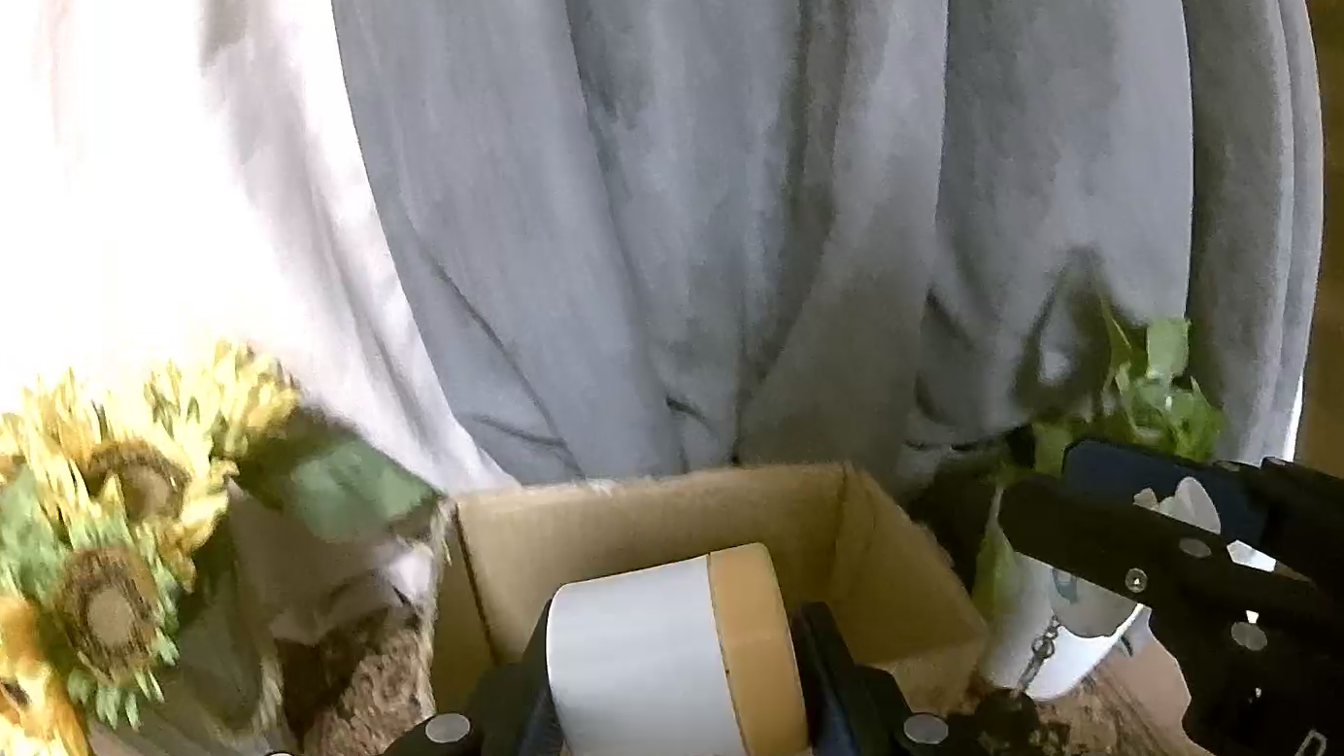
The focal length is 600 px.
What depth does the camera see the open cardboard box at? roughly 32.4 centimetres
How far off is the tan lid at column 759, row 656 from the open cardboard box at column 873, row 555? roughly 26.0 centimetres
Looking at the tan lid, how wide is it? roughly 1.0 centimetres
